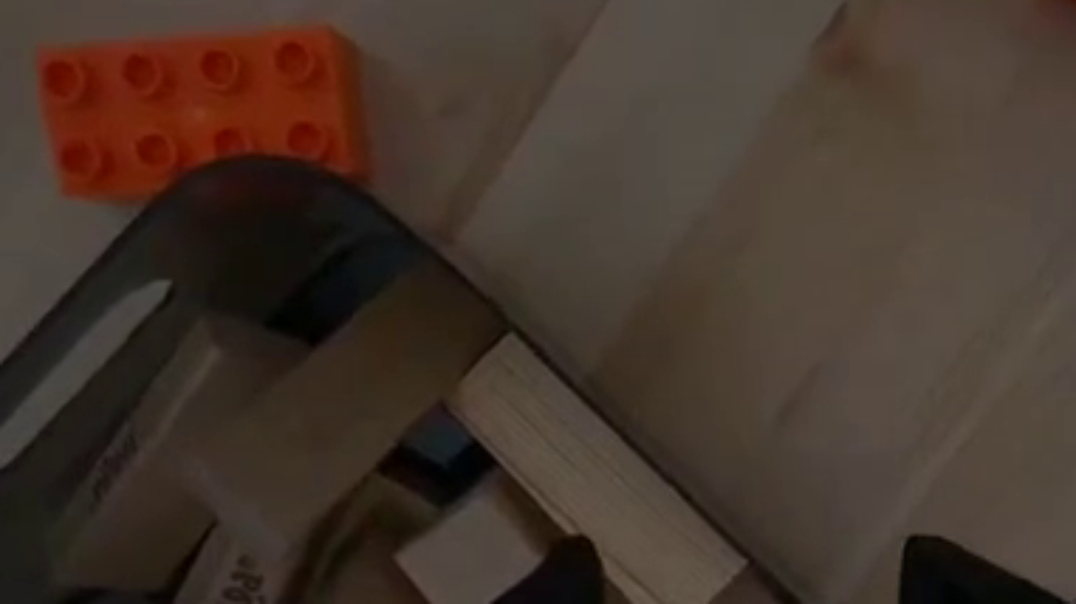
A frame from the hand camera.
the wooden block at x=314, y=436 aperture needed: 2.3 centimetres
the wooden block at x=314, y=436 end-to-end length: 6.8 centimetres
depth of the wooden block at x=314, y=436: 17.4 centimetres
distance camera to the small red-orange block at x=156, y=103: 19.8 centimetres
